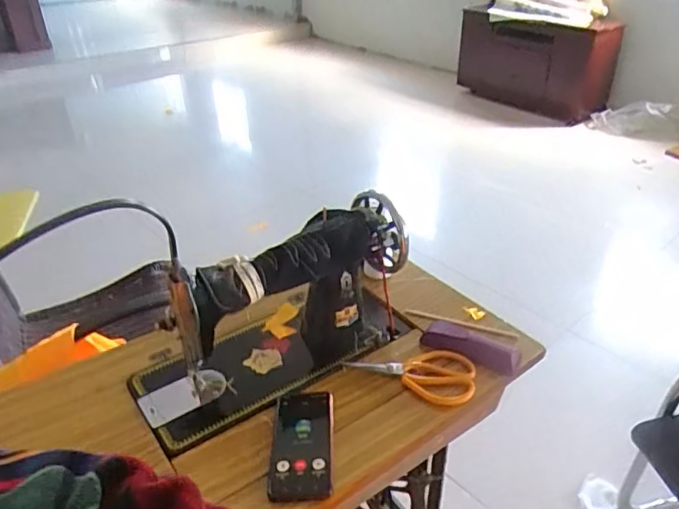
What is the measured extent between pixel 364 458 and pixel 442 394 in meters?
0.148

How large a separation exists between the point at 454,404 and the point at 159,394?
41.6cm

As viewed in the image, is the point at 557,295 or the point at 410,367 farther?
the point at 557,295

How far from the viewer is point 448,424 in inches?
29.18

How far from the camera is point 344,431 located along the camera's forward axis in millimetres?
724

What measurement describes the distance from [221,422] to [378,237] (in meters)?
0.331

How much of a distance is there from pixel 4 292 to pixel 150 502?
4.443 feet

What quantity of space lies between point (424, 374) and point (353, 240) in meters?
0.221

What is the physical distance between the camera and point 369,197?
0.863 m

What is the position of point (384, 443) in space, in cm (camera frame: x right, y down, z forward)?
(5.9, 24.3, 71.5)

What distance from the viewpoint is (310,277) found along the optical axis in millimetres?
779

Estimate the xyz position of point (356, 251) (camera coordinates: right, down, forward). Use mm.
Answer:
(25, -4, 791)

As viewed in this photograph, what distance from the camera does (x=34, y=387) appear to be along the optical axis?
31.74 inches

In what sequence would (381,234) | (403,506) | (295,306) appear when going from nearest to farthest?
(381,234)
(295,306)
(403,506)

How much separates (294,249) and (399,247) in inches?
6.45

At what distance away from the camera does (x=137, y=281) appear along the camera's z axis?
157.3 centimetres

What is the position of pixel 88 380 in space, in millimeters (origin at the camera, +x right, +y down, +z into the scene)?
(-357, 180, 816)

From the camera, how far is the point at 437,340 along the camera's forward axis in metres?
0.851

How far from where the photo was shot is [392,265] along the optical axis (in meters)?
0.878

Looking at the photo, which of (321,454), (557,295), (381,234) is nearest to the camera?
(321,454)

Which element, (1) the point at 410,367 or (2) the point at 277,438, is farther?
(1) the point at 410,367

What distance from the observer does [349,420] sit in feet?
2.445

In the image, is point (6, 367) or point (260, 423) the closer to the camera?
point (260, 423)
